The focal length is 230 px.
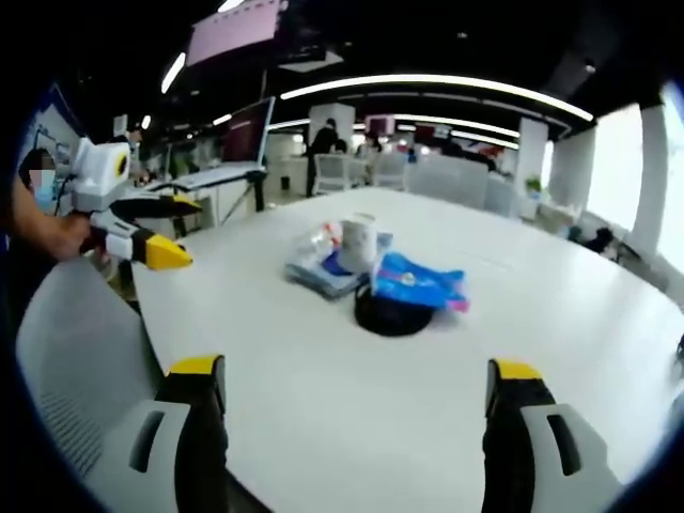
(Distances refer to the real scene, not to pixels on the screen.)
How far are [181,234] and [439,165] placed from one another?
5.970ft

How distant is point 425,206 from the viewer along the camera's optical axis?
878mm

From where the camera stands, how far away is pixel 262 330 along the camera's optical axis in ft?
0.825

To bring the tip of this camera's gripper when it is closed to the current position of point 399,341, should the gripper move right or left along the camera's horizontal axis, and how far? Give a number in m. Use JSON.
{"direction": "right", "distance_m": 0.044}

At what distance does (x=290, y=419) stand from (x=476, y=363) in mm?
206

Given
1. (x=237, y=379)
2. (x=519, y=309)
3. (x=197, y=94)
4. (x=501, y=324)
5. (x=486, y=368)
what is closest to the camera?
(x=237, y=379)

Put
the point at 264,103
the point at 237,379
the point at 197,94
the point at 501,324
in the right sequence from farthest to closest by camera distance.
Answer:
the point at 197,94 > the point at 264,103 > the point at 501,324 > the point at 237,379

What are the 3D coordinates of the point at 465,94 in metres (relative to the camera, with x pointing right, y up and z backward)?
(2.485, 3.640, -3.527)

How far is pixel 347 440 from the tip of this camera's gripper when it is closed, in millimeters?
96

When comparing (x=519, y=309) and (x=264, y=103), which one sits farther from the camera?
(x=264, y=103)

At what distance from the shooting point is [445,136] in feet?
9.328

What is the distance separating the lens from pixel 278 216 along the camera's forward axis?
2.161ft

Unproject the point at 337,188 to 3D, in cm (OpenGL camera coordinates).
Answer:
(-19.1, 89.6, -274.9)

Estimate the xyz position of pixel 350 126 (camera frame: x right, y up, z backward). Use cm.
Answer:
(-6.2, 346.7, -517.0)

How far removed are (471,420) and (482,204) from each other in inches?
49.69

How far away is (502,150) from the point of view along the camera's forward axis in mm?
4153

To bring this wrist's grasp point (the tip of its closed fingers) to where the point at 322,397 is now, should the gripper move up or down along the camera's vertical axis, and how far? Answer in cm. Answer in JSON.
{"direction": "down", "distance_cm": 7.2}

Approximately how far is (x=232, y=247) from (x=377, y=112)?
6.097 metres

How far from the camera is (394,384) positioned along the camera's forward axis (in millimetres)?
197

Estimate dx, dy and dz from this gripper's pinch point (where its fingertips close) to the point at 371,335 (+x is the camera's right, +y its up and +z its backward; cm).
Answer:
(1.1, -3.4, -13.1)

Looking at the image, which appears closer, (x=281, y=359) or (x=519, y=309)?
(x=281, y=359)

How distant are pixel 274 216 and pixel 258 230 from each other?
124mm

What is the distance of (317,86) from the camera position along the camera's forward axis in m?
3.780

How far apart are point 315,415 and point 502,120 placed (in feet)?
20.961

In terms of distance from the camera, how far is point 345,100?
4.935 metres

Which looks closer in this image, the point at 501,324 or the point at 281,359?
the point at 281,359

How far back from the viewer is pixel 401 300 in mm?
261
